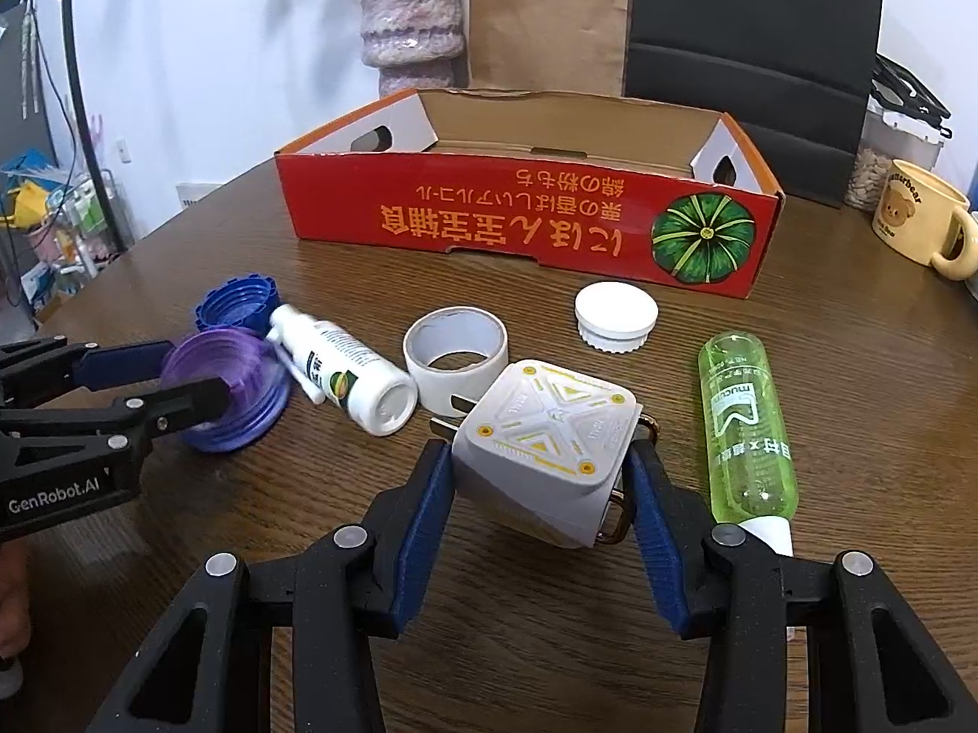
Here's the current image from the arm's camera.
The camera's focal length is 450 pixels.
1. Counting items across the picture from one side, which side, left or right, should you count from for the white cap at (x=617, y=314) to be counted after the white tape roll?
left
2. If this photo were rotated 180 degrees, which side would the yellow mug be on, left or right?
left
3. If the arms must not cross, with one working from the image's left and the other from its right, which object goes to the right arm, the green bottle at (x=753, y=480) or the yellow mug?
the yellow mug
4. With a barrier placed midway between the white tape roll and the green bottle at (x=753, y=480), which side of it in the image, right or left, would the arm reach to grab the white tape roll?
left
